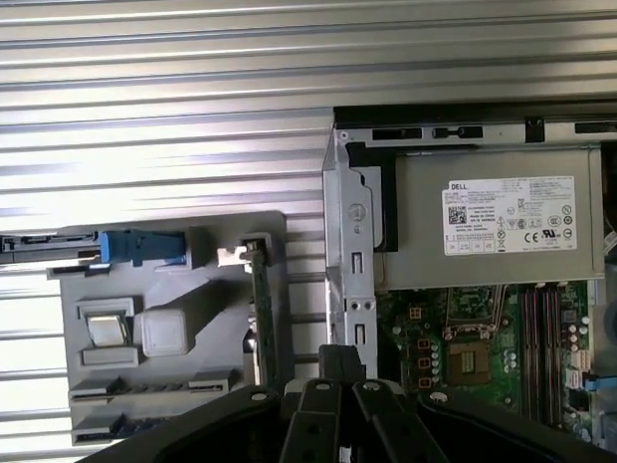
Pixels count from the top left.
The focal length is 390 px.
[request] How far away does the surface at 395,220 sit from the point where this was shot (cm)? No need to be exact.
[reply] ~21cm.
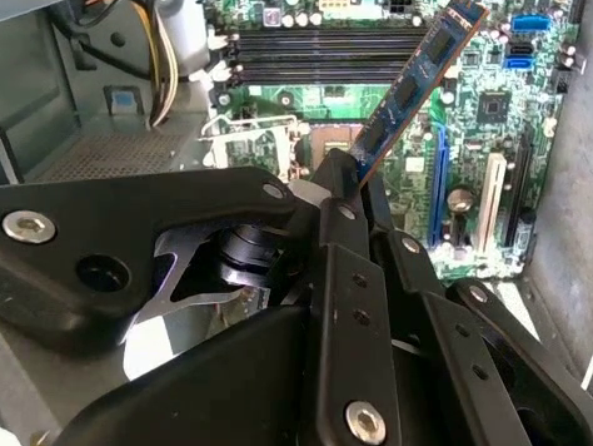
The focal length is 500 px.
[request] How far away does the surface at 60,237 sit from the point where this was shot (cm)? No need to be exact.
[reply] ~7cm.
